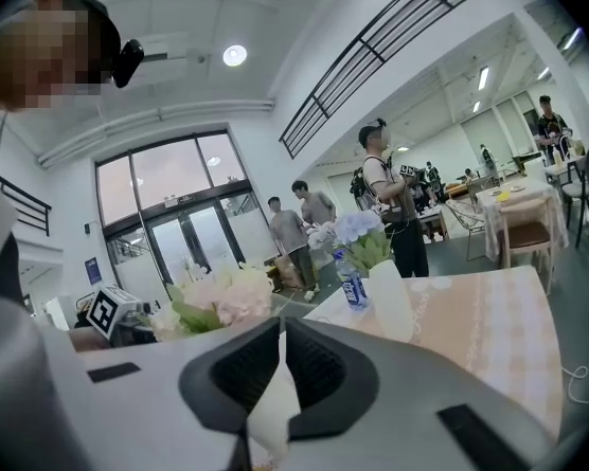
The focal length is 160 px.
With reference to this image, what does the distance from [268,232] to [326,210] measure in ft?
6.563

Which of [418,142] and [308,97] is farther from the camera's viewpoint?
[418,142]

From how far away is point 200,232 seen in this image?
122.19 inches

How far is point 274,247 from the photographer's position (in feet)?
12.927

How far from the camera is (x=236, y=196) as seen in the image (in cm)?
371.8

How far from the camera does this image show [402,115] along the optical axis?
2.825 m

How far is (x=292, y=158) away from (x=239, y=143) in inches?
58.59

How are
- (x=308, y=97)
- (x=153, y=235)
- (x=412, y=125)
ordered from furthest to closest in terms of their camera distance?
(x=412, y=125)
(x=308, y=97)
(x=153, y=235)

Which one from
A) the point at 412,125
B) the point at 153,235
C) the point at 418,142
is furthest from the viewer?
the point at 418,142

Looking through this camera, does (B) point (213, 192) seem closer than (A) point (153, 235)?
No

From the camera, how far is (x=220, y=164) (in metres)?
3.674

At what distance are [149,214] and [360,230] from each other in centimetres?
386.4

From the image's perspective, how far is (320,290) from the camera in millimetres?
2663

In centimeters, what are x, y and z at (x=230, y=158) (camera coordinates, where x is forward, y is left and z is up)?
(383.7, 168.7, 208.6)

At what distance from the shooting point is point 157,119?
246.5 centimetres

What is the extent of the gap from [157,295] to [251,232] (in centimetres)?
247.3

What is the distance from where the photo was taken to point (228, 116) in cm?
364.3

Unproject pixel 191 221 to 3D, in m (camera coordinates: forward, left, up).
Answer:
(3.033, 2.216, 0.305)

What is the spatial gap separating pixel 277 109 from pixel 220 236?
13.026ft

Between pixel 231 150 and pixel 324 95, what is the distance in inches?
106.97

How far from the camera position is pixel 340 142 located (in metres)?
3.135

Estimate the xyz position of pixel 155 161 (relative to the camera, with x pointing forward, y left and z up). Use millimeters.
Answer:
(2833, 3305, 1816)
